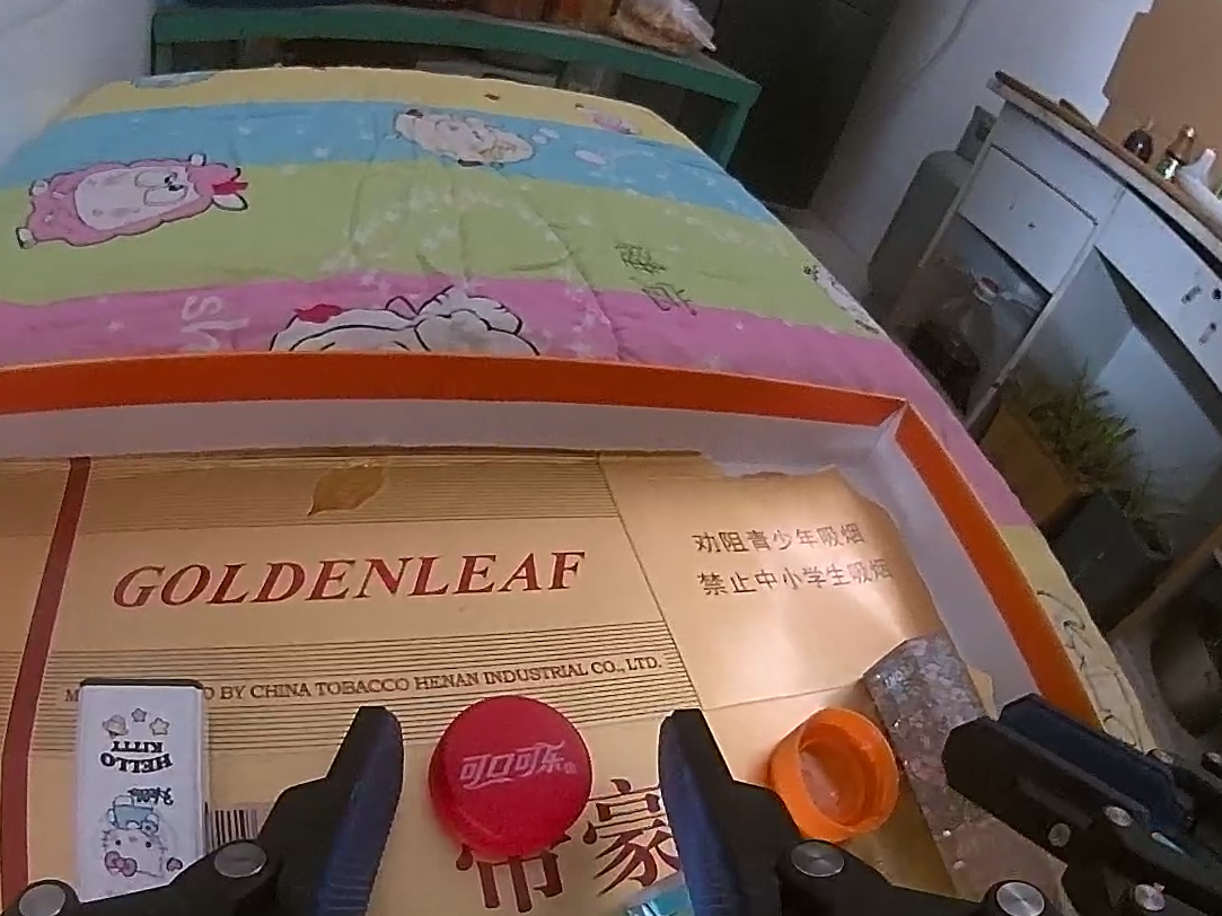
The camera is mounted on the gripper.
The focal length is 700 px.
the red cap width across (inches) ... 1.2
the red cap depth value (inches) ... 4.7
